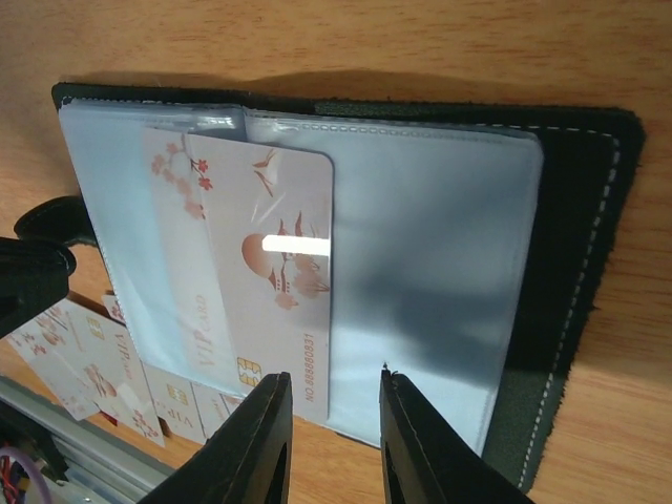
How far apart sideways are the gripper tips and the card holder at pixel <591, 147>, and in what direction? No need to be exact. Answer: Right by 4 centimetres.
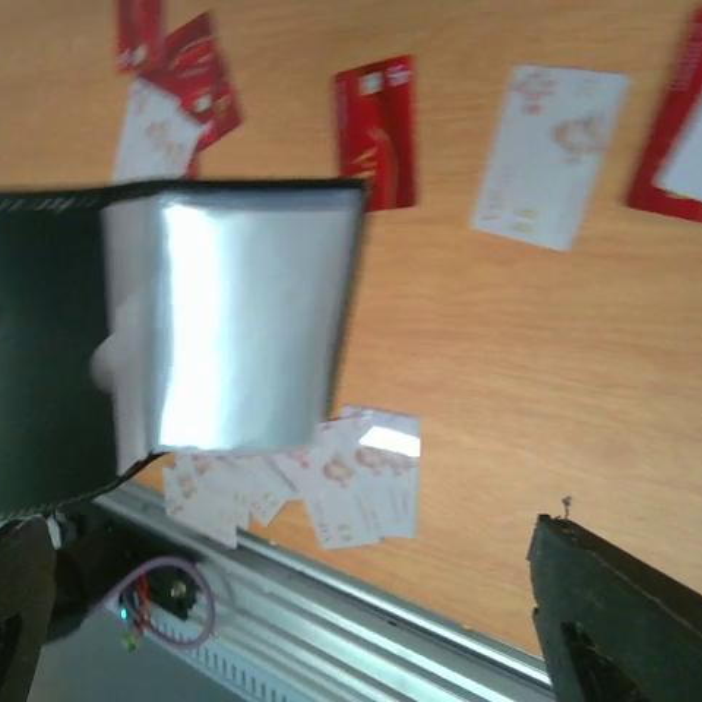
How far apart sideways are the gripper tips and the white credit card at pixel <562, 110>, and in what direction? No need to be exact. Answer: Right by 13 centimetres.
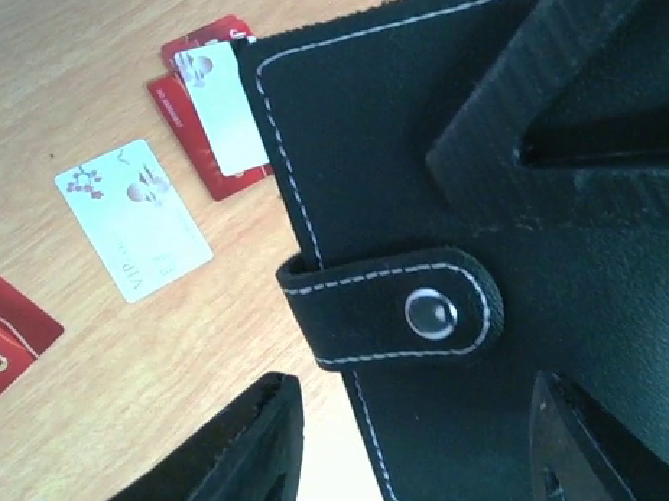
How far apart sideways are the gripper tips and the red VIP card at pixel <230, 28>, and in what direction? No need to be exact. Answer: Left by 13 centimetres.
